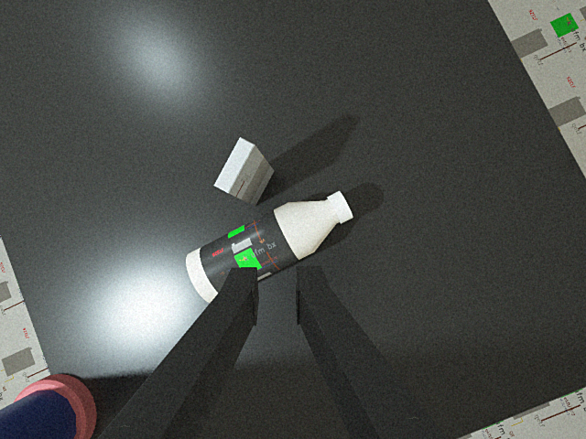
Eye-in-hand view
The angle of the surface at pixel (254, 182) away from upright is 0°.
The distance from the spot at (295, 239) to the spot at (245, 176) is 7 cm.
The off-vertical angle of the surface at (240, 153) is 90°.
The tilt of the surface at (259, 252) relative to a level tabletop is 12°.
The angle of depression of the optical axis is 83°.
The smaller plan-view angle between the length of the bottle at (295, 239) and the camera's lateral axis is 27°.
